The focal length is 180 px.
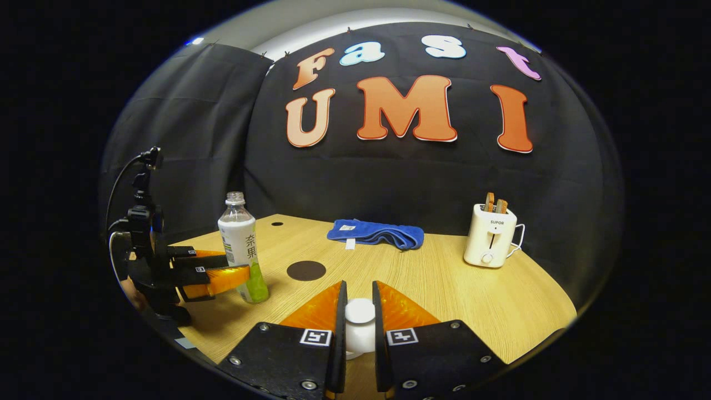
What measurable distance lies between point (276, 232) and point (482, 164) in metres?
0.75

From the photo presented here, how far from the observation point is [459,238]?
51.2 cm

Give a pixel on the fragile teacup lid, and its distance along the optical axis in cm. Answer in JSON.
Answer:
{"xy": [359, 316], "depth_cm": 9.7}

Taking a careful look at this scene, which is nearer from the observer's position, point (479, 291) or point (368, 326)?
point (368, 326)

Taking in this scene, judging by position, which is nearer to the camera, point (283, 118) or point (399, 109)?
point (399, 109)

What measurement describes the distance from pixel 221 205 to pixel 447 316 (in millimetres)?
1038

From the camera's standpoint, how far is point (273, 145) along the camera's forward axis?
0.77 m

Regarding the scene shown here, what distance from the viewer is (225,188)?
0.76m

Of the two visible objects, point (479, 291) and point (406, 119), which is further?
point (406, 119)

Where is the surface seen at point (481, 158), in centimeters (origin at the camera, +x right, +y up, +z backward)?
(36.5, 15.6, -40.8)

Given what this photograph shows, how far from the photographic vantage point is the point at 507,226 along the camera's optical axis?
0.869 ft

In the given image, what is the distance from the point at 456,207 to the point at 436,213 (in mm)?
73

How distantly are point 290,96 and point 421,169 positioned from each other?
28.95 inches

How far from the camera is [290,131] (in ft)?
2.29

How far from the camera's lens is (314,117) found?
24.84 inches

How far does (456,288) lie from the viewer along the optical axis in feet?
0.86

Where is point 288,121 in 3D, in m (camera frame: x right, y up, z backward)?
(-0.321, 0.438, -0.694)

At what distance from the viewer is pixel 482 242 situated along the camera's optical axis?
1.016 feet
